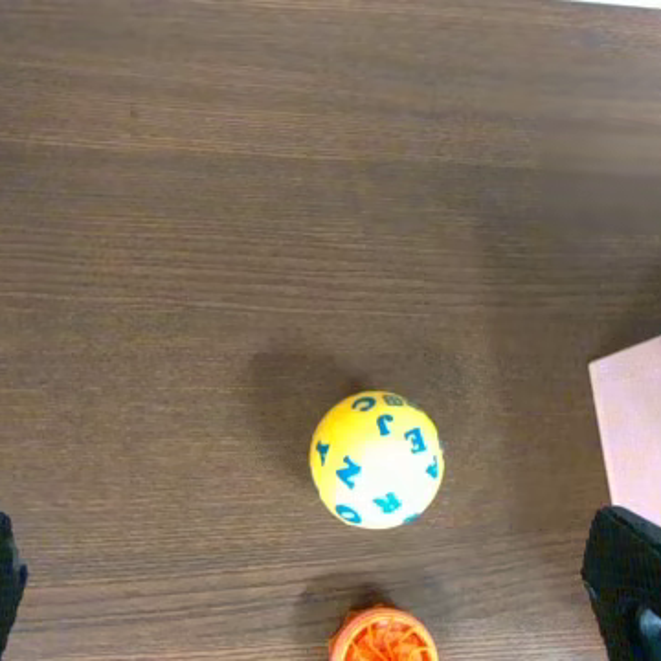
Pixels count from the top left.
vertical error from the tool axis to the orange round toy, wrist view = Down: 18.7 centimeters.
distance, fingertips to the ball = 18.0 centimeters.
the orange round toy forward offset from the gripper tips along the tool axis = 12.4 centimeters.
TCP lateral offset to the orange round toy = Right: 3.6 centimeters.
